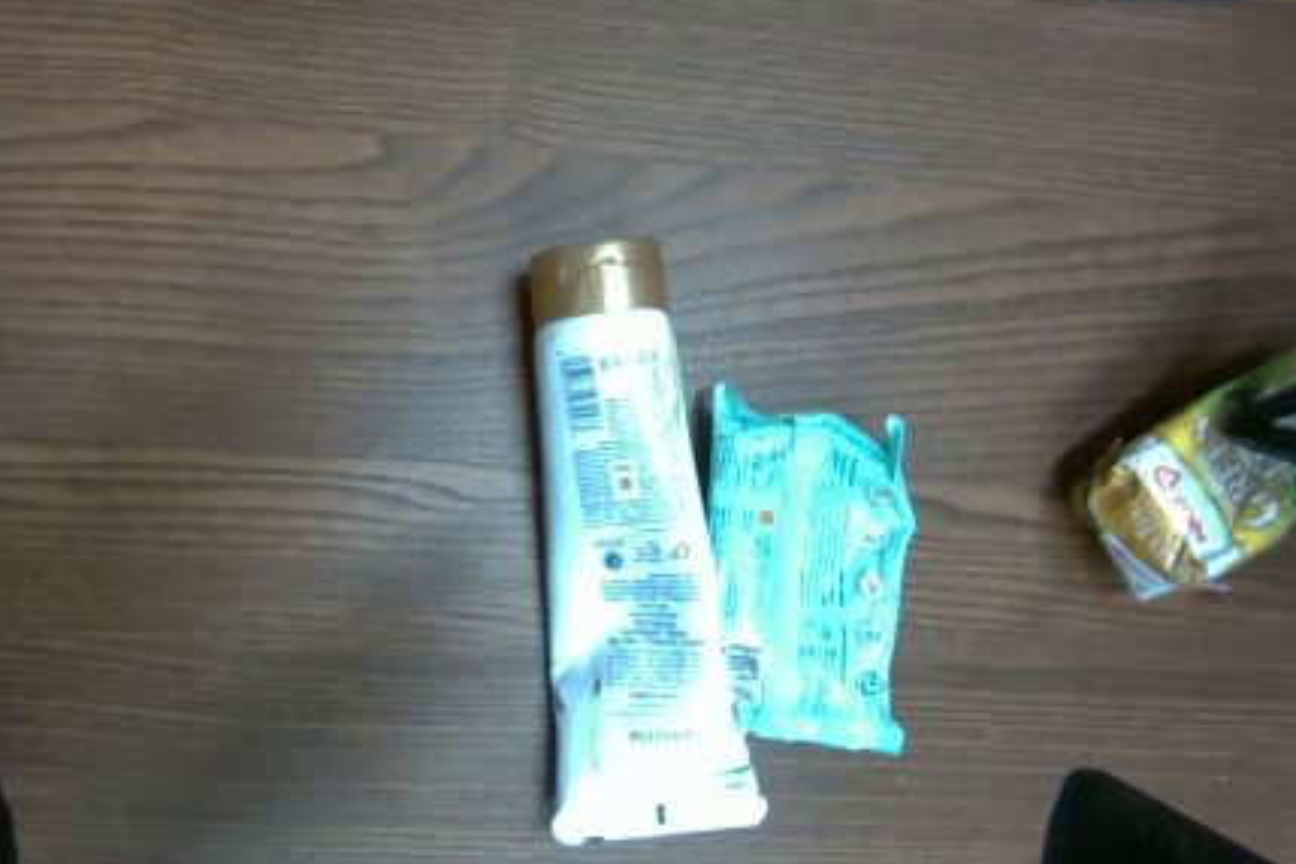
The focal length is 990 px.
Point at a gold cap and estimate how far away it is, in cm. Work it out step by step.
Pixel: (605, 276)
Endpoints: (531, 290), (663, 270)
Apparent size = √((663 - 531)² + (290 - 270)²) = 134 px
Actual size ≈ 4.6 cm
Depth = focal length · actual size / apparent size = 990 · 4.6 / 134 = 34.0 cm
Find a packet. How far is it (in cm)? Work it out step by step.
Pixel: (814, 521)
Endpoints: (801, 740), (816, 415)
Apparent size = √((816 - 801)² + (740 - 415)²) = 325 px
Actual size ≈ 11.9 cm
Depth = focal length · actual size / apparent size = 990 · 11.9 / 325 = 36.2 cm
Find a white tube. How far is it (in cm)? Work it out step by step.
Pixel: (651, 756)
Endpoints: (600, 246), (661, 832)
Apparent size = √((661 - 600)² + (832 - 246)²) = 589 px
Actual size ≈ 20.5 cm
Depth = focal length · actual size / apparent size = 990 · 20.5 / 589 = 34.5 cm
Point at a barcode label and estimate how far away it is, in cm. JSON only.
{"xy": [578, 370], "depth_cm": 33.2}
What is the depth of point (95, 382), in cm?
35.2
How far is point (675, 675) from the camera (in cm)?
33.6
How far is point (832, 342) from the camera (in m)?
0.39
